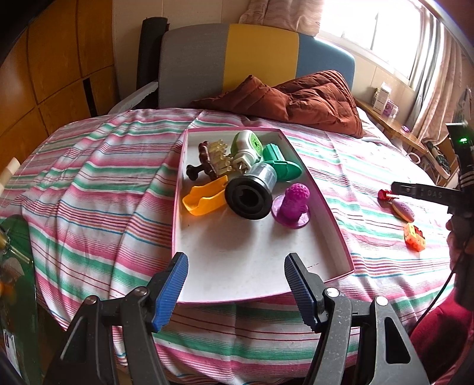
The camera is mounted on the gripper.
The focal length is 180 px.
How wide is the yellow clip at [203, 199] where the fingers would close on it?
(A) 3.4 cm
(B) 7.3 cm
A
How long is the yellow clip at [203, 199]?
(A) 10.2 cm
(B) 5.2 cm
B
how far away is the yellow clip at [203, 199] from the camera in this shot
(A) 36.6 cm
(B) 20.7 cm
B
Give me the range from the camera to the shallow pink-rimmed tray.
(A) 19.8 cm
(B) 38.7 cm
A
